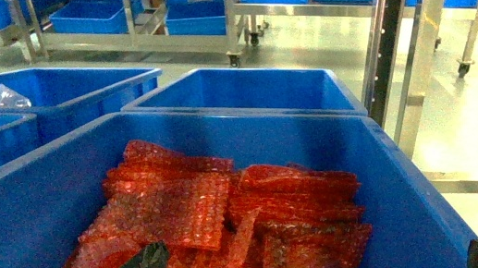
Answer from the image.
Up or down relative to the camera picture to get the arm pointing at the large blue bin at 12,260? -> down
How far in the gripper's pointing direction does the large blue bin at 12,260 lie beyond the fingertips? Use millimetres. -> 140
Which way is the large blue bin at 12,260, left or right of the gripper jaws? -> left
